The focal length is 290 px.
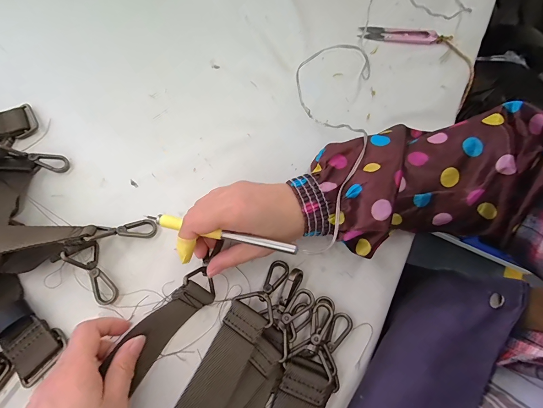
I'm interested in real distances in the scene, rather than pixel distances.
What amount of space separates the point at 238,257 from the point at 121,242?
0.133 metres

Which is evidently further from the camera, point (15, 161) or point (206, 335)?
point (15, 161)

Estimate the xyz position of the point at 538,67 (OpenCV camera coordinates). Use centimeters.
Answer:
(56.3, -28.9, 61.6)

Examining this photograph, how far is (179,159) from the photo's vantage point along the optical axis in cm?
33.7

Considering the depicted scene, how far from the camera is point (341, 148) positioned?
0.923ft

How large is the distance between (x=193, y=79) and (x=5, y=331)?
32.7 cm

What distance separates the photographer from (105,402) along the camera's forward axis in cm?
20.7

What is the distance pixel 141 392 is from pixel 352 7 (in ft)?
1.764

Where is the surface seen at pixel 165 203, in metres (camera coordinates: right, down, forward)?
(-0.115, -0.001, 0.318)

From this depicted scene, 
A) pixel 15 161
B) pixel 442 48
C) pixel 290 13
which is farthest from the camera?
pixel 290 13

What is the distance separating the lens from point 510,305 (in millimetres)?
212

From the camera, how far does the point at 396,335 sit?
26.4 cm

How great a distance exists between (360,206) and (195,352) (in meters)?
0.198

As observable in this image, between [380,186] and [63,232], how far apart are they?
299mm

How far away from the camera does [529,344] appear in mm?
192

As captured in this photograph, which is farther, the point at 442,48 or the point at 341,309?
the point at 442,48

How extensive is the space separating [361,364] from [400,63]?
1.190ft

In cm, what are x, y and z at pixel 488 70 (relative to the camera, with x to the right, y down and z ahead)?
(50.2, -30.9, 67.5)

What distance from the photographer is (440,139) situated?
0.274 meters

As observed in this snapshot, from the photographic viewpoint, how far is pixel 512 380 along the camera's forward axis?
19.5 cm

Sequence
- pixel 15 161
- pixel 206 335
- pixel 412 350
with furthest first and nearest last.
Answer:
pixel 15 161
pixel 206 335
pixel 412 350

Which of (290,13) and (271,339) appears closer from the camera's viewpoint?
(271,339)

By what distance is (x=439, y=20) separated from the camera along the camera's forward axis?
0.383m
